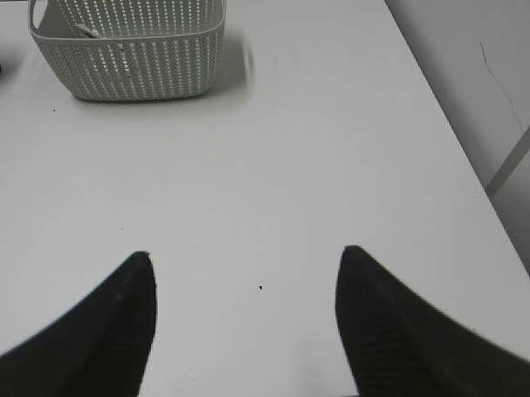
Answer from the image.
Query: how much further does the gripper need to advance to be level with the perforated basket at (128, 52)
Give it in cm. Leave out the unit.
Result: 36.1
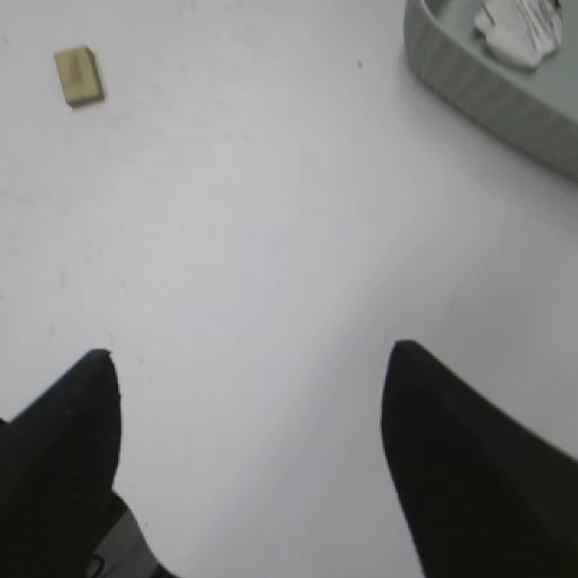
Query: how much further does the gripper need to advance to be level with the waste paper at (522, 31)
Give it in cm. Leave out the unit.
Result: 25.8
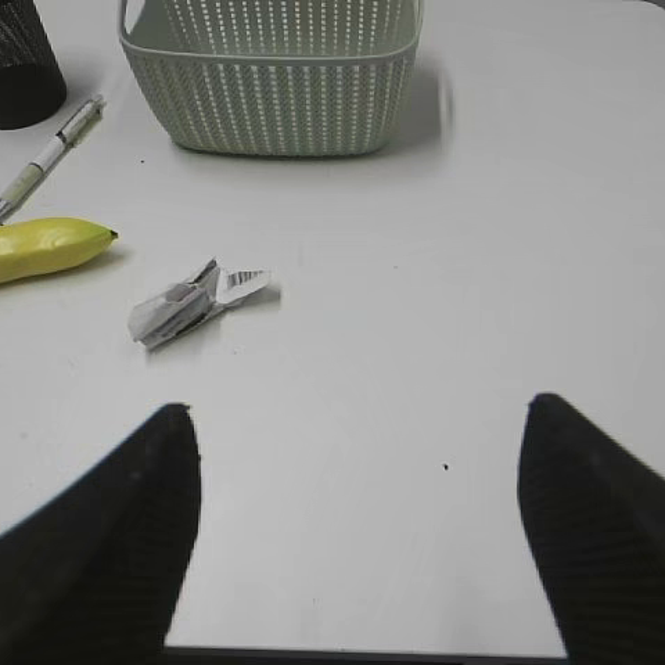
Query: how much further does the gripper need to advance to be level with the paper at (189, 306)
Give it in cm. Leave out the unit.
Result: 26.5
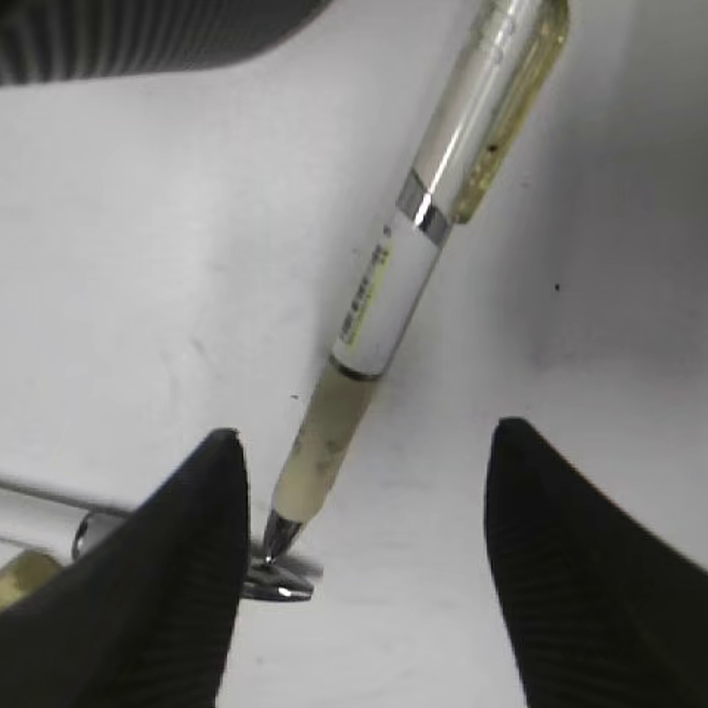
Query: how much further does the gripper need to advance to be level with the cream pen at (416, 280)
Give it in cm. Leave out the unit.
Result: 3.6
